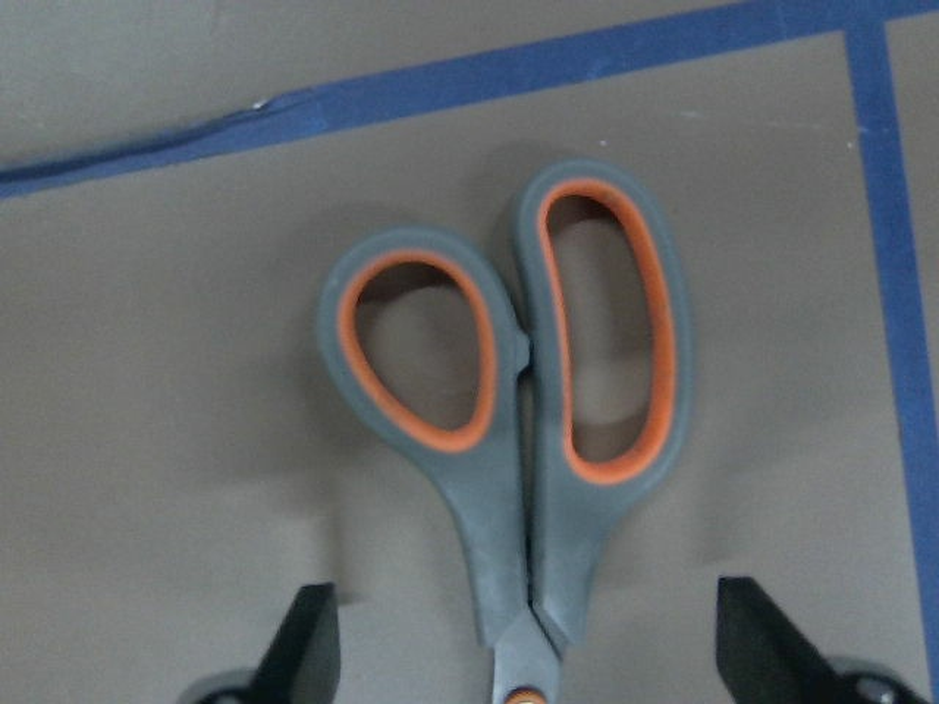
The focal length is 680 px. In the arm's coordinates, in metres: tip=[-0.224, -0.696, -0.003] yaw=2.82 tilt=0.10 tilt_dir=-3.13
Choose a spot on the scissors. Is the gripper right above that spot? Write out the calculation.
Scissors: pixel (530, 563)
Going straight down, the gripper lands at: (524, 602)
Gap right in the picture ≈ 0.000 m
Gap up in the picture ≈ 0.014 m
Picture right, in the arm's axes = (cos(yaw), sin(yaw)) = (cos(2.82), sin(2.82)) = (-0.949, 0.316)
Picture up, in the arm's axes = (-sin(yaw), cos(yaw)) = (-0.316, -0.949)
Move = gap right × picture right + gap up × picture up = 0.000 × (-0.949, 0.316) + 0.014 × (-0.316, -0.949) = (-0.004, -0.013) m
New position = tip + move = (-0.224, -0.696) + (-0.004, -0.013) = (-0.228, -0.709) m
Length of the move = √((-0.004)² + (-0.013)²) = 0.014 m
Lined up (within 0.02 m)? 0.014 < 0.02, so yes
